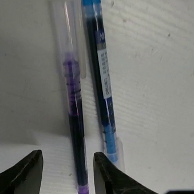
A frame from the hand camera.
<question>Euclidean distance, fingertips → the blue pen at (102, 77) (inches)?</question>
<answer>2.2 in.</answer>
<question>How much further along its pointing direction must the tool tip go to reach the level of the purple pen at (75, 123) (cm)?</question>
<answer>1.7 cm.</answer>
